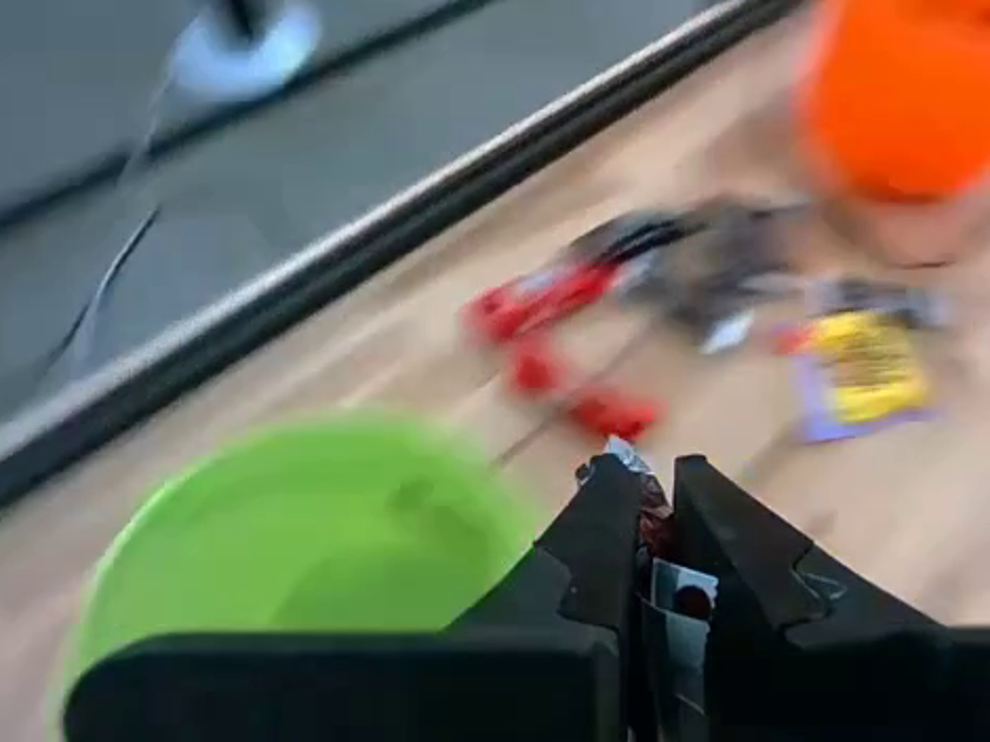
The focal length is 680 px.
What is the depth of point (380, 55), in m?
1.695
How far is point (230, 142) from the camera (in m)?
1.530
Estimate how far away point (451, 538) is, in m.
0.314
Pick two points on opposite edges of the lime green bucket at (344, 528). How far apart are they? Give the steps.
Physical size ≈ 13.3 cm
Edges: (99, 568), (517, 503)
Size in pixels = √((517 − 99)² + (568 − 503)²) = 423 px
